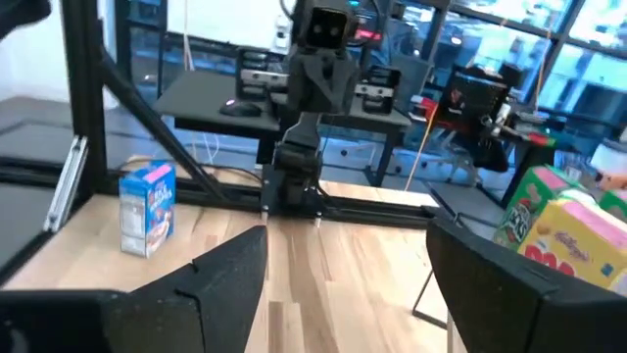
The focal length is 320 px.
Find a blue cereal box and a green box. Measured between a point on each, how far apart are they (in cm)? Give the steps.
Blue cereal box: pixel (149, 184), depth ≈ 42.1 cm
Green box: pixel (612, 202), depth ≈ 31.6 cm
Difference across the image ≈ 52.3 cm
Depth difference = 42.1 - 31.6 = 10.5 cm
Straight-line distance = √(difference across the image² + depth difference²) = √(52.3² + 10.5²) = 53.3 cm
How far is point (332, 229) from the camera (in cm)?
63.6
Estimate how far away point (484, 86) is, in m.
2.252
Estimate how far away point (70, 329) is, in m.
0.036
